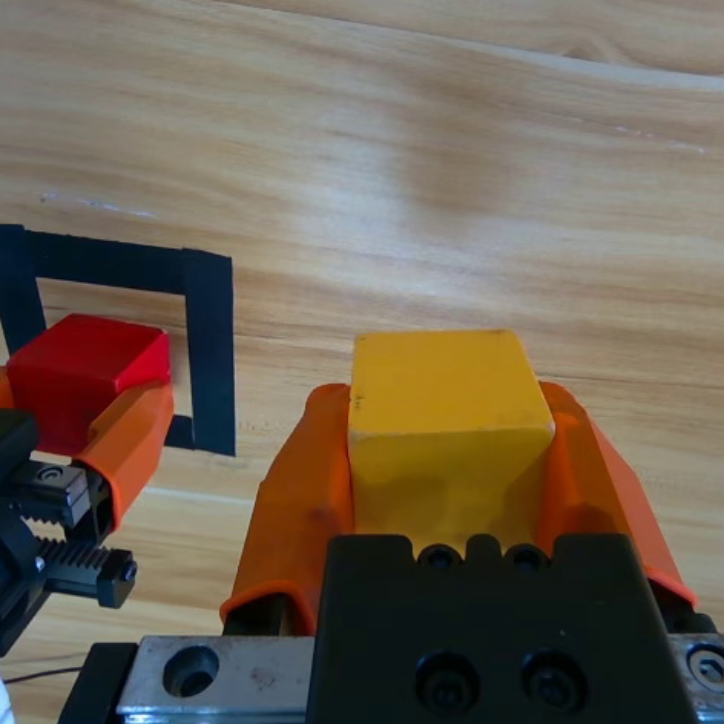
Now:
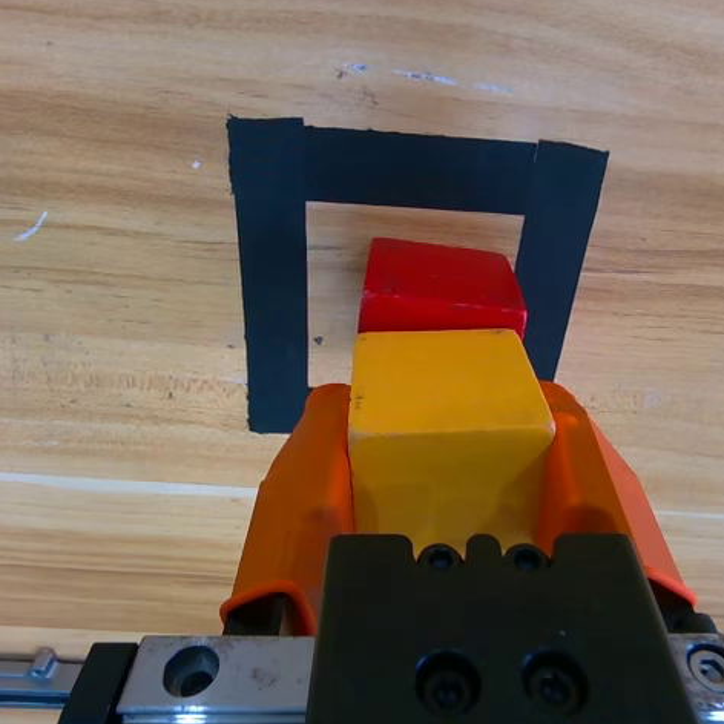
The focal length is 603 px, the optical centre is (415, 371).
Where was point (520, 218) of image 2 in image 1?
[183, 297]
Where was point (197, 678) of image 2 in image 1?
on the gripper
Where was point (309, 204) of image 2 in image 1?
[38, 279]
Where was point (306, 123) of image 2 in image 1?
[25, 228]
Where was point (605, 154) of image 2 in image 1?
[229, 258]
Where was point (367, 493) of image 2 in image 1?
moved
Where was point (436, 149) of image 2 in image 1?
[115, 249]
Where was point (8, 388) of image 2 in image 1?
out of view
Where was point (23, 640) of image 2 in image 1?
out of view
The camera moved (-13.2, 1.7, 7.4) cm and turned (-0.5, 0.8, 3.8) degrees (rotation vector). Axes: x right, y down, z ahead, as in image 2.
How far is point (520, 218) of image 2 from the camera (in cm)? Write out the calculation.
In image 1: (183, 297)
Lens distortion: small
Without the rotation = (183, 297) rotated by (0.5, -0.8, -3.8) degrees = (168, 307)
Parallax in x = 168 - 520 = -352 px
Pixels from centre = 168 - 415 = -247 px
Depth = (focal length * move right - pixels from centre * move ahead) / parallax = (603 * (-13.2) - (-247) * 7.4) / (-352) = (-7959.6 - (-1827.8)) / (-352) = -6131.8 / (-352) = 17.4 cm
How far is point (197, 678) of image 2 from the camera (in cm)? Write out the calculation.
In image 1: it moves with the camera, so can't triangulate
Estimated depth: about 8.1 cm
